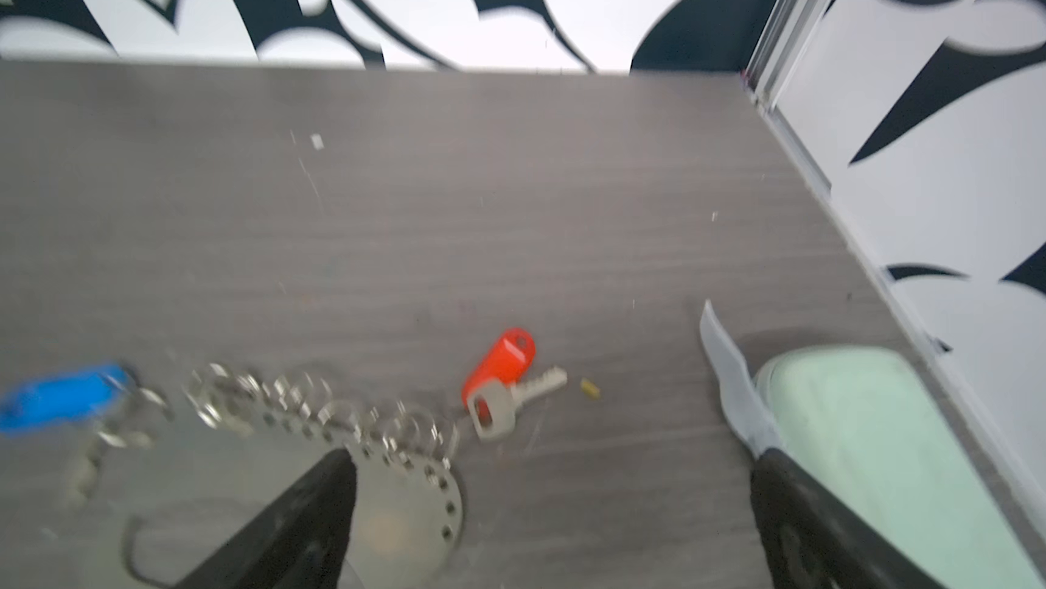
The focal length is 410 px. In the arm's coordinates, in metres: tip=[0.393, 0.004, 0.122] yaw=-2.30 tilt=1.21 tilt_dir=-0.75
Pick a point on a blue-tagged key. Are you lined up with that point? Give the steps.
Blue-tagged key: pixel (99, 389)
Where the gripper would land if lowered straight down: (540, 545)
Offset right in the image ≈ -0.210 m
Offset up in the image ≈ 0.056 m
Image right, in the arm's axes = (cos(yaw), sin(yaw)) = (cos(-2.30), sin(-2.30)) = (-0.666, -0.746)
Image up, in the arm's axes = (-sin(yaw), cos(yaw)) = (0.746, -0.666)
Move = offset right × image right + offset up × image up = -0.210 × (-0.666, -0.746) + 0.056 × (0.746, -0.666) = (0.182, 0.119) m
Target = tip + move = (0.393, 0.004) + (0.182, 0.119) = (0.575, 0.123) m
Distance to move = √(0.182² + 0.119²) = 0.217 m
Lined up (within 0.02 m)? 0.217 ≥ 0.02, so no
